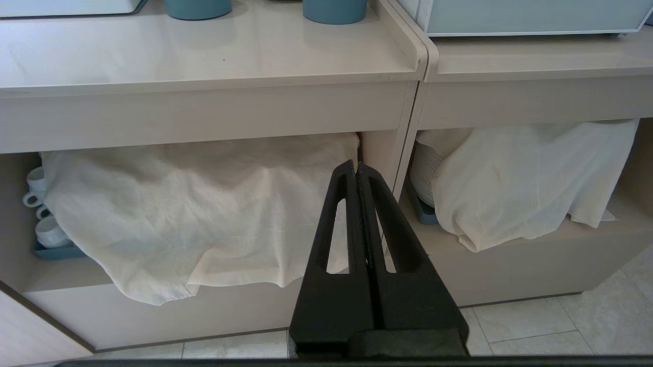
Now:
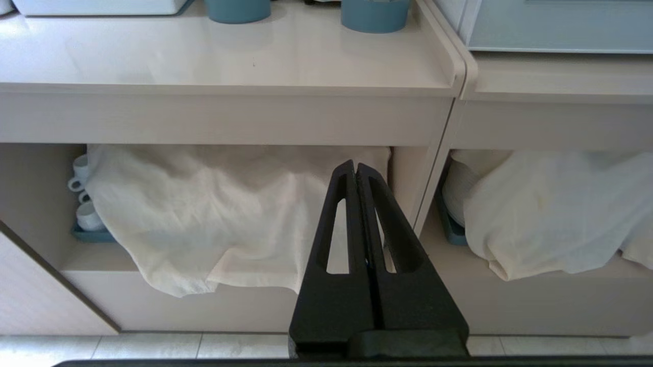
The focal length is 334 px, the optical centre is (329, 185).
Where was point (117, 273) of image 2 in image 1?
[89, 288]
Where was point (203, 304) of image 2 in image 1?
[184, 310]
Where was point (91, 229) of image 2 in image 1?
[54, 246]
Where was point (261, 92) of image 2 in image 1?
[235, 85]
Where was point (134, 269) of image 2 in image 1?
[108, 282]
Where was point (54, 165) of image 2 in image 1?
[7, 181]
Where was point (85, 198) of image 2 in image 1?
[44, 213]
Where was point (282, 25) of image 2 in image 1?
[245, 20]
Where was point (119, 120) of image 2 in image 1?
[86, 123]
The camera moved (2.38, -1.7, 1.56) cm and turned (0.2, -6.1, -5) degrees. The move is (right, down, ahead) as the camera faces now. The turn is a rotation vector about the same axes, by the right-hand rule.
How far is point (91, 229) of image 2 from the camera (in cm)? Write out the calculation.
In image 1: (54, 246)
Lens distortion: small
Corrected for the turn = (54, 246) rotated by (-0.2, 6.1, 5) degrees = (105, 222)
Disparity in x = 105 − 91 = 14 px
Pixels from centre = 105 − 329 = -224 px
Depth = (focal length × move right − pixels from centre × move ahead) / disparity = (334 × 2.38 − (-224) × 1.56) / 14 = (794.92 − (-349.44)) / 14 = 1144.36 / 14 = 81.7 cm
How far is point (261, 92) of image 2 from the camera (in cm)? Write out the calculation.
In image 1: (235, 85)
Lens distortion: small
Corrected for the turn = (235, 85) rotated by (-0.2, 6.1, 5) degrees = (281, 82)
Disparity in x = 281 − 261 = 20 px
Pixels from centre = 281 − 329 = -48 px
Depth = (focal length × move right − pixels from centre × move ahead) / disparity = (334 × 2.38 − (-48) × 1.56) / 20 = (794.92 − (-74.88)) / 20 = 869.8 / 20 = 43.5 cm
